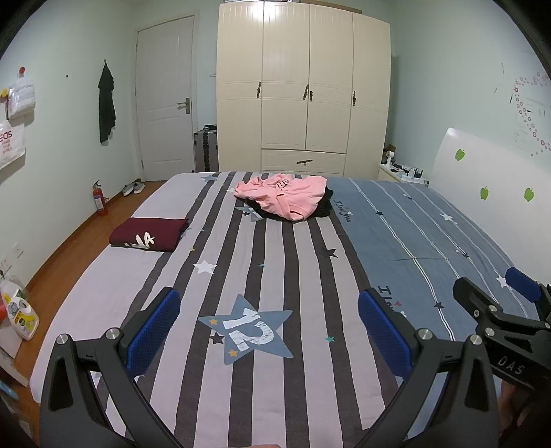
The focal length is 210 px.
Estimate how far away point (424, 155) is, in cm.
150.2
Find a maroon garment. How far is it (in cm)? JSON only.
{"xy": [148, 234], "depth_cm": 67.7}
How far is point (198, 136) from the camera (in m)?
1.835
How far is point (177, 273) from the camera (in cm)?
57.4
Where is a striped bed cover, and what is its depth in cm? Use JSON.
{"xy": [400, 234], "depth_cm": 77.9}
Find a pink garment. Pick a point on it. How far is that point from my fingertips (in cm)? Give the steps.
Where the fingertips would meet: at (270, 281), depth: about 13.1 cm
Pink garment: at (291, 198), depth: about 83.7 cm
Forward = object depth - fingertip depth = 83.7 - 13.1 = 70.6 cm
Right of the fingertips: about 8.4 cm
Down from the fingertips: about -14.4 cm
Total distance = sqrt(forward^2 + right^2 + down^2) = sqrt(70.6^2 + 8.4^2 + (-14.4)^2) = 72.5 cm
